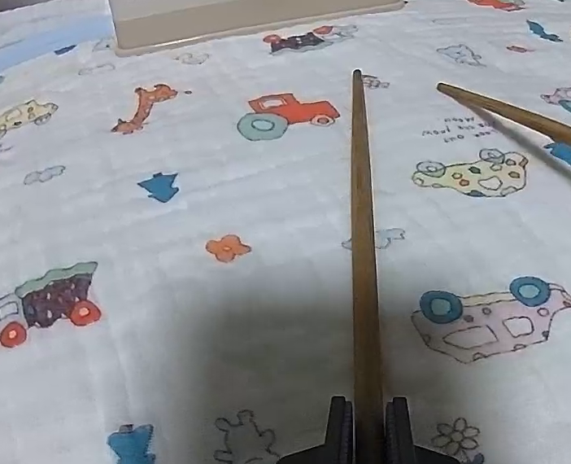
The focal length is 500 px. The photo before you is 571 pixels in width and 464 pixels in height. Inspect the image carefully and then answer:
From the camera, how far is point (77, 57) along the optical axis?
0.294 meters

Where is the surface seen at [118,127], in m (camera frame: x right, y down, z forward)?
(-0.082, -0.051, 0.231)

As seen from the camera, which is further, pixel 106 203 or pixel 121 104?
pixel 121 104

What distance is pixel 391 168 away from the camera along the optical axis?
19.6cm

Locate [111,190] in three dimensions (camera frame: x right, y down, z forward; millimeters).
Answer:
(-72, -18, 199)

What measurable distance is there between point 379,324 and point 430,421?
1.34 inches

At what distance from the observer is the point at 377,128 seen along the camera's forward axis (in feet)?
0.706

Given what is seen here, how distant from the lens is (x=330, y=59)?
0.261m

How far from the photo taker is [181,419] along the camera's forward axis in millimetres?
131

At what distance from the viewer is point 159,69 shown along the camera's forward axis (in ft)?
0.880

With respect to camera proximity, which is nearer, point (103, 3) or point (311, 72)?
point (311, 72)

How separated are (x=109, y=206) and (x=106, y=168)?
25mm

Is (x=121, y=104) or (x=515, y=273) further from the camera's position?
(x=121, y=104)

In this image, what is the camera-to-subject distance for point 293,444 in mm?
124

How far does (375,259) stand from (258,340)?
48mm

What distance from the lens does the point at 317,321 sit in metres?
0.150

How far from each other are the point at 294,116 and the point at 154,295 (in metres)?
0.107

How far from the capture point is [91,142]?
22.5 cm

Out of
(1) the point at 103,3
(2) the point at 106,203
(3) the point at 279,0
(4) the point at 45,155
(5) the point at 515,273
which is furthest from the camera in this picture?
(1) the point at 103,3

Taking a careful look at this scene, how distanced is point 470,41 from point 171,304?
0.235 meters

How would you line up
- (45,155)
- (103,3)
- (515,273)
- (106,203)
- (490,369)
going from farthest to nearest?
(103,3), (45,155), (106,203), (515,273), (490,369)

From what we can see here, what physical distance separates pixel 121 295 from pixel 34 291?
0.037 meters

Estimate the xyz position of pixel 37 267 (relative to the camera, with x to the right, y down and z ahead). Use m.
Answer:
(-0.096, 0.011, 0.175)
